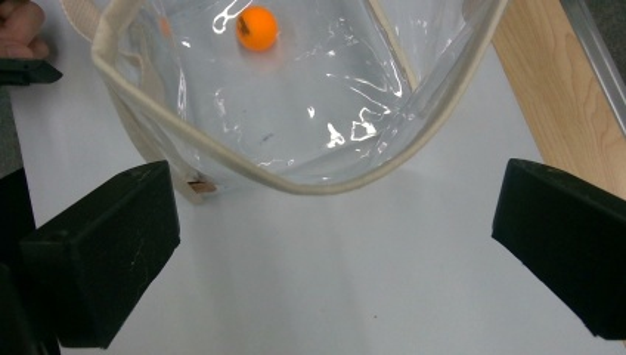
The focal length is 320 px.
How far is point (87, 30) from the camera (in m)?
0.17
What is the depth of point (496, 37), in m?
0.34
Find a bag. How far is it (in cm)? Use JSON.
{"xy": [303, 116], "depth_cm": 32.4}
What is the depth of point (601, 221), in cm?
6.2
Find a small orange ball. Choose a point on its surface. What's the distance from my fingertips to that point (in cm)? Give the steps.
Where the fingertips would meet: at (337, 196), depth ~ 11.2 cm
Small orange ball: at (257, 25), depth ~ 31.2 cm
Forward = object depth - fingertip depth = 31.2 - 11.2 = 20.0 cm
Right of the fingertips ~ -6.2 cm
Down from the fingertips ~ -15.4 cm
Total distance = sqrt(forward**2 + right**2 + down**2) = sqrt(20.0**2 + (-6.2)**2 + (-15.4)**2) = 26.0 cm
